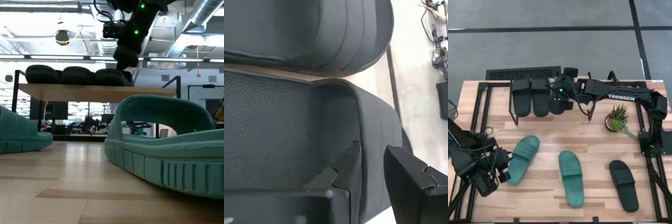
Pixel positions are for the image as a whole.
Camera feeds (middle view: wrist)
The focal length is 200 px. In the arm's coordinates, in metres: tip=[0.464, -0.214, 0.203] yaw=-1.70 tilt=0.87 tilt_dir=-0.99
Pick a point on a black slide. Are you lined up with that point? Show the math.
Black slide: pixel (246, 124)
Where the gripper would land if lowered straight down: (372, 147)
Gap right in the picture ≈ -0.054 m
Gap up in the picture ≈ 0.011 m
Picture right, in the arm's axes = (cos(yaw), sin(yaw)) = (cos(-1.70), sin(-1.70)) = (-0.129, -0.992)
Picture up, in the arm's axes = (-sin(yaw), cos(yaw)) = (0.992, -0.129)
Move = gap right × picture right + gap up × picture up = -0.054 × (-0.129, -0.992) + 0.011 × (0.992, -0.129) = (0.018, 0.052) m
New position = tip + move = (0.464, -0.214) + (0.018, 0.052) = (0.482, -0.162) m
Distance to move = √(0.018² + 0.052²) = 0.055 m
Lined up (within 0.02 m)? 0.055 ≥ 0.02, so no
